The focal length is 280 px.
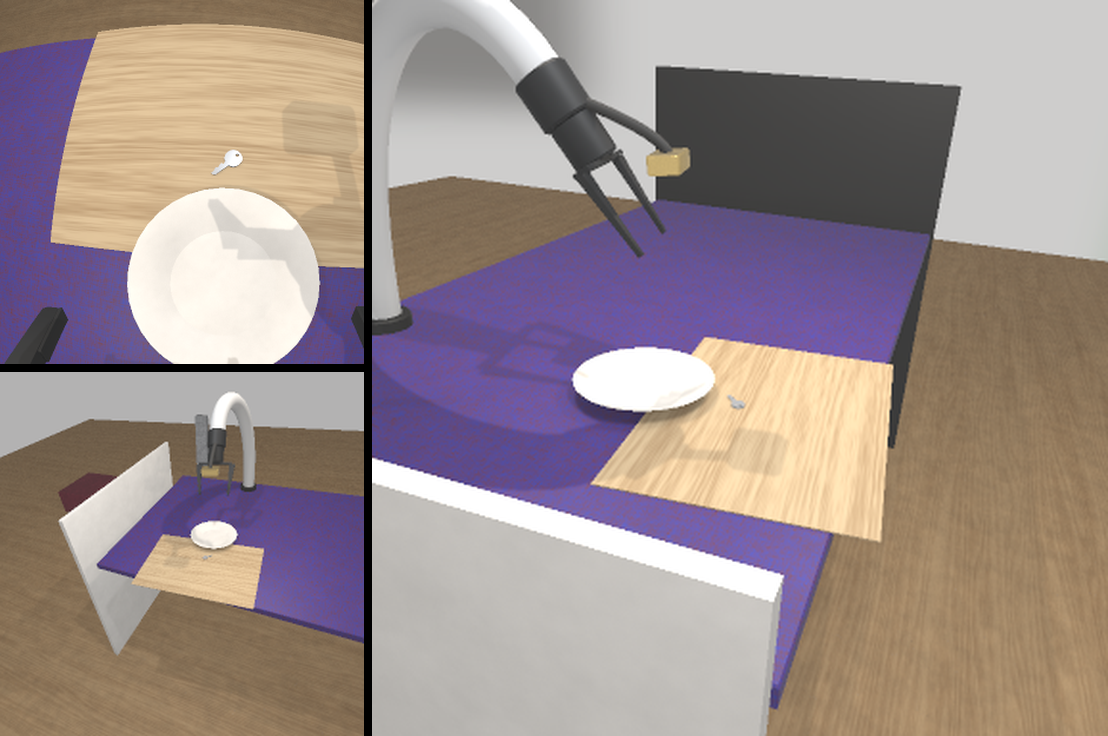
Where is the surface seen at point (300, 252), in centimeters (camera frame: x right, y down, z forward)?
(12.2, 7.1, 26.7)

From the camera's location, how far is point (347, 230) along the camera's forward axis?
0.917 feet

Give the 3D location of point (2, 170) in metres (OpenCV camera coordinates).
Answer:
(-0.273, -0.027, 0.377)

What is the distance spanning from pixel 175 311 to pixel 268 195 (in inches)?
6.44

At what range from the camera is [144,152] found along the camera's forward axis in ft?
1.113

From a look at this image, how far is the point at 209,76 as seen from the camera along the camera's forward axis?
35.2cm

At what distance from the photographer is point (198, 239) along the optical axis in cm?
30.0

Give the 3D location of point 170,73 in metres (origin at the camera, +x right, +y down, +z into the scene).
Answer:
(-0.018, -0.144, 0.362)

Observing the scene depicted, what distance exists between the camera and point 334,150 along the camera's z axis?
0.304 meters

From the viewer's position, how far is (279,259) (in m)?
0.278

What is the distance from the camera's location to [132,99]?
1.184 ft

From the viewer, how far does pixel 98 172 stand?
34.3 centimetres

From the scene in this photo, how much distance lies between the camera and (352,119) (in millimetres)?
309
